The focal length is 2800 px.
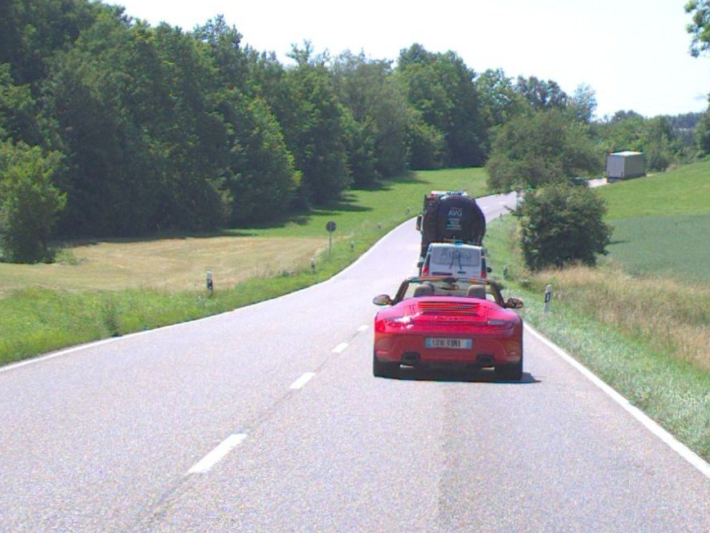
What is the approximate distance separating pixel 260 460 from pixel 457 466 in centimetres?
142

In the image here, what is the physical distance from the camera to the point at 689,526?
52.4 ft

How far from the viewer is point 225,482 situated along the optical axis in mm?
18549

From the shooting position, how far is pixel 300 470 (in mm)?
19546

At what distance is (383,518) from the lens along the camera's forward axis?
16067 millimetres

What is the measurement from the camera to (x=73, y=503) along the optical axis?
16.9 m

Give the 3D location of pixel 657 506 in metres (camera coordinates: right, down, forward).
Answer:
(1.87, 1.47, 17.23)

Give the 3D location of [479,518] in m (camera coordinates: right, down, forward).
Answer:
(0.72, 1.45, 16.22)

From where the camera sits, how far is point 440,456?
69.3 ft

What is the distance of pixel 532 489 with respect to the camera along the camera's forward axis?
1819 cm

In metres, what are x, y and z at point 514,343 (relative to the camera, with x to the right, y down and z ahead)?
(1.88, 0.90, 32.97)

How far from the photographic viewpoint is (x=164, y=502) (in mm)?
17015

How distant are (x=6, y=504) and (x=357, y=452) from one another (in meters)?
5.24

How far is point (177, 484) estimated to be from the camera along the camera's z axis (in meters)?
18.3
